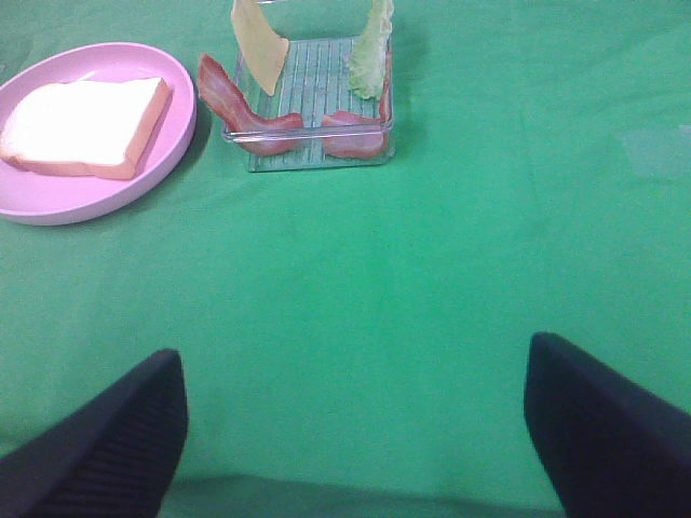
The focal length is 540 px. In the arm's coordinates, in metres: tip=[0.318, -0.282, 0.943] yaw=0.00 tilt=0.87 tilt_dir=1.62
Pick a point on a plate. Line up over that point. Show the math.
Plate: at (35, 199)
Where the gripper would land: (355, 477)
Error right in the image ≈ -0.260 m
Error up in the image ≈ 0.215 m
Image right, in the arm's axes = (cos(yaw), sin(yaw)) = (cos(0.00), sin(0.00)) = (1.000, 0.000)
Image up, in the arm's axes = (-sin(yaw), cos(yaw)) = (0.000, 1.000)
Move = error right × image right + error up × image up = -0.260 × (1.000, 0.000) + 0.215 × (0.000, 1.000) = (-0.260, 0.215) m
Target = tip + move = (0.318, -0.282) + (-0.260, 0.215) = (0.058, -0.067) m
Distance to move = √((-0.260)² + 0.215²) = 0.337 m
Lined up already (within 0.02 m)? 0.337 ≥ 0.02, so no
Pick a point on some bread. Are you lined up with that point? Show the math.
Bread: at (80, 128)
Where the gripper would land: (355, 477)
Error right in the image ≈ -0.226 m
Error up in the image ≈ 0.270 m
Image right, in the arm's axes = (cos(yaw), sin(yaw)) = (cos(0.00), sin(0.00)) = (1.000, 0.000)
Image up, in the arm's axes = (-sin(yaw), cos(yaw)) = (0.000, 1.000)
Move = error right × image right + error up × image up = -0.226 × (1.000, 0.000) + 0.270 × (0.000, 1.000) = (-0.226, 0.270) m
Target = tip + move = (0.318, -0.282) + (-0.226, 0.270) = (0.092, -0.012) m
Distance to move = √((-0.226)² + 0.270²) = 0.352 m
Lined up (within 0.02 m)? 0.352 ≥ 0.02, so no
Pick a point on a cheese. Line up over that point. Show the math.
Cheese: at (262, 48)
Where the gripper would land: (355, 477)
Error right in the image ≈ -0.081 m
Error up in the image ≈ 0.362 m
Image right, in the arm's axes = (cos(yaw), sin(yaw)) = (cos(0.00), sin(0.00)) = (1.000, 0.000)
Image up, in the arm's axes = (-sin(yaw), cos(yaw)) = (0.000, 1.000)
Move = error right × image right + error up × image up = -0.081 × (1.000, 0.000) + 0.362 × (0.000, 1.000) = (-0.081, 0.362) m
Target = tip + move = (0.318, -0.282) + (-0.081, 0.362) = (0.237, 0.080) m
Distance to move = √((-0.081)² + 0.362²) = 0.371 m
Lined up already (within 0.02 m)? 0.371 ≥ 0.02, so no
